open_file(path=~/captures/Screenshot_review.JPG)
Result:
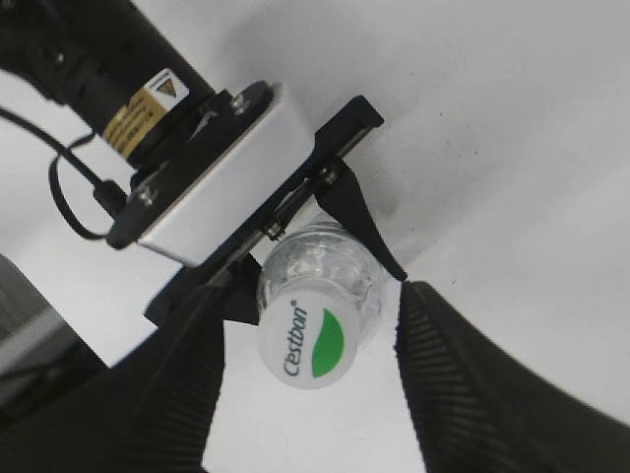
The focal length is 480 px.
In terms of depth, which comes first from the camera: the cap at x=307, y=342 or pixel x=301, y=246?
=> Comparing the cap at x=307, y=342 and pixel x=301, y=246, the smaller distance from the camera belongs to the cap at x=307, y=342.
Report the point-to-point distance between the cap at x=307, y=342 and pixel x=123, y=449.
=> The cap at x=307, y=342 and pixel x=123, y=449 are 4.1 in apart.
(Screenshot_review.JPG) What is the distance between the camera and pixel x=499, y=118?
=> In camera coordinates, pixel x=499, y=118 has a depth of 12.3 in.
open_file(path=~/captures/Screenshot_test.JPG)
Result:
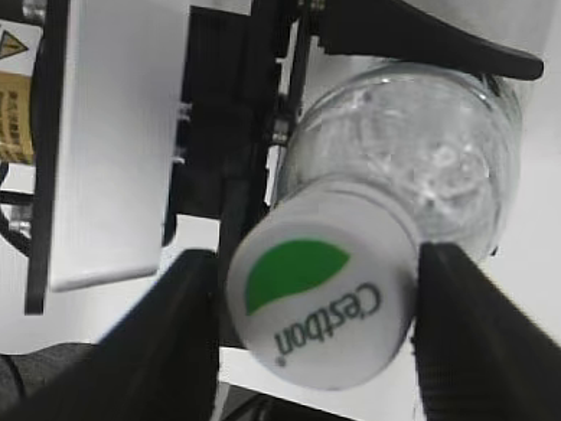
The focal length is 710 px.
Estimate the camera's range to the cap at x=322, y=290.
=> In this image, the depth of the cap at x=322, y=290 is roughly 4.9 in.
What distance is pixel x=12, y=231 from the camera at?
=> In camera coordinates, pixel x=12, y=231 has a depth of 11.4 in.
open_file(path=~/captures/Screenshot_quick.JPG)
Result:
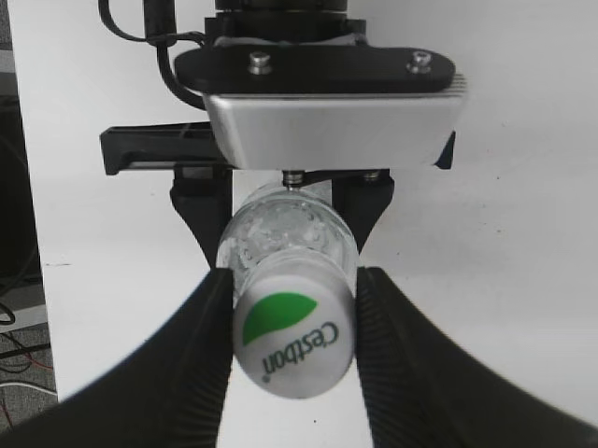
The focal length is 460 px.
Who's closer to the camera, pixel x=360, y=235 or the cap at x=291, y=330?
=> Of the two, pixel x=360, y=235 and the cap at x=291, y=330, the one nearest the camera is the cap at x=291, y=330.
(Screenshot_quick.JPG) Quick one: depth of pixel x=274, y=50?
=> In camera coordinates, pixel x=274, y=50 has a depth of 5.9 in.
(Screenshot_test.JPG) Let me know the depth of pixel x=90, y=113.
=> Judging by eye, pixel x=90, y=113 is 6.0 in from the camera.
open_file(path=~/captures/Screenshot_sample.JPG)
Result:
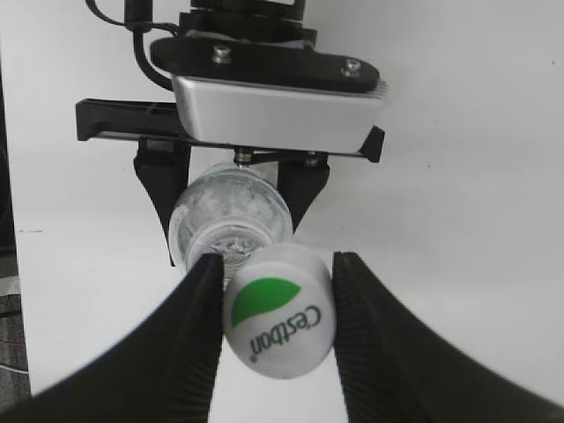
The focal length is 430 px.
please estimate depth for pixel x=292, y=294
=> From where the picture was taken, pixel x=292, y=294 is about 4.5 in away.
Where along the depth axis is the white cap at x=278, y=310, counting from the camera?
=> The camera depth at the white cap at x=278, y=310 is 4.5 in.
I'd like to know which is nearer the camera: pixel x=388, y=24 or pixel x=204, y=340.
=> In the depth comparison of pixel x=388, y=24 and pixel x=204, y=340, the closer one is pixel x=204, y=340.
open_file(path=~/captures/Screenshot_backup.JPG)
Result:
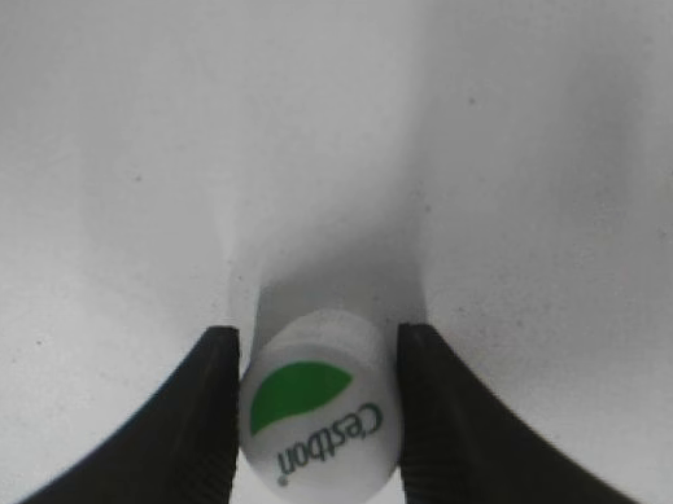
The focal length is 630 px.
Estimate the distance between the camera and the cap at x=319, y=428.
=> The camera sees the cap at x=319, y=428 at a depth of 4.5 in.
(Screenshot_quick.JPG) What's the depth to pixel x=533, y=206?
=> The estimated depth of pixel x=533, y=206 from the camera is 11.7 in.
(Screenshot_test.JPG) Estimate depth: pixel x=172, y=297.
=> The distance between the lens and pixel x=172, y=297 is 3.9 in.
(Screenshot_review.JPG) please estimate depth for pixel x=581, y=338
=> Judging by eye, pixel x=581, y=338 is 12.6 in from the camera.
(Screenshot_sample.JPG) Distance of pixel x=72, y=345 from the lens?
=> Pixel x=72, y=345 appears at a camera distance of 13.0 in.
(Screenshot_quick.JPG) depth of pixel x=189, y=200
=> The distance from the camera to pixel x=189, y=200 is 8.3 in.
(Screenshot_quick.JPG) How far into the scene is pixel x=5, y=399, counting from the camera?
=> Pixel x=5, y=399 sits 52.5 in from the camera.
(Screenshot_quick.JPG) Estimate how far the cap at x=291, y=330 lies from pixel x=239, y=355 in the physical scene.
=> A string stretched from pixel x=239, y=355 to the cap at x=291, y=330 would measure 0.6 in.
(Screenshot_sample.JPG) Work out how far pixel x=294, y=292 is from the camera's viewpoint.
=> The range from the camera to pixel x=294, y=292 is 4.5 in.
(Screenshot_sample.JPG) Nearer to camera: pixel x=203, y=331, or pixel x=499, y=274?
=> In the comparison between pixel x=203, y=331 and pixel x=499, y=274, the closer to the camera is pixel x=203, y=331.
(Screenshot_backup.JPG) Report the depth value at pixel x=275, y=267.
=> The camera sees pixel x=275, y=267 at a depth of 5.0 in.
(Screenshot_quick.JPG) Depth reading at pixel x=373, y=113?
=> From where the picture was taken, pixel x=373, y=113 is about 5.4 in away.
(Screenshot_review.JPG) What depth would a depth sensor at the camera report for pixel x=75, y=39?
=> Pixel x=75, y=39 appears at a camera distance of 8.6 in.
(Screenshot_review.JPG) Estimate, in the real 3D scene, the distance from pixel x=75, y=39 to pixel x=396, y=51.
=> The distance from pixel x=75, y=39 to pixel x=396, y=51 is 7.5 in.
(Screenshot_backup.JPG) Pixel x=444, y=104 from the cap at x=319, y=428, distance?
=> The real-world distance between pixel x=444, y=104 and the cap at x=319, y=428 is approximately 2.5 in.
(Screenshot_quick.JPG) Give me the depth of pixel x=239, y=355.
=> The distance from the camera to pixel x=239, y=355 is 4.5 in.
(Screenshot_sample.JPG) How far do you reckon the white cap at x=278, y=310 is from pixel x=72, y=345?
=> A string stretched from the white cap at x=278, y=310 to pixel x=72, y=345 would measure 11.1 in.
